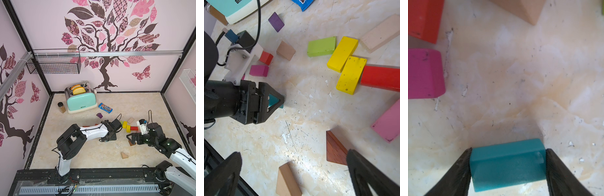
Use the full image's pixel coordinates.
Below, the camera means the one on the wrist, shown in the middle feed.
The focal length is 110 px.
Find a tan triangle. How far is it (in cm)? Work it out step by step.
Pixel: (286, 181)
Edge pixels: (276, 187), (295, 178)
Size in pixels = √((295 − 276)² + (187 − 178)²) = 21 px
True size ≈ 3.7 cm
Depth = focal length × true size / size in pixels = 110 × 3.7 / 21 = 19.4 cm
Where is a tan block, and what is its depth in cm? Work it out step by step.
Pixel: (385, 32)
Edge pixels: (378, 24), (390, 40)
Size in pixels = √((390 − 378)² + (40 − 24)²) = 20 px
True size ≈ 3.2 cm
Depth = focal length × true size / size in pixels = 110 × 3.2 / 20 = 17.6 cm
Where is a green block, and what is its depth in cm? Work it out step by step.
Pixel: (321, 46)
Edge pixels: (307, 48), (335, 45)
Size in pixels = √((335 − 307)² + (48 − 45)²) = 28 px
True size ≈ 6.0 cm
Depth = focal length × true size / size in pixels = 110 × 6.0 / 28 = 23.6 cm
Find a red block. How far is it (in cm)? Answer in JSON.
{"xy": [386, 78], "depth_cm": 16.9}
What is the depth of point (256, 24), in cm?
40.0
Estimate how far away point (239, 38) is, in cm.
19.5
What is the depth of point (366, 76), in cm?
18.3
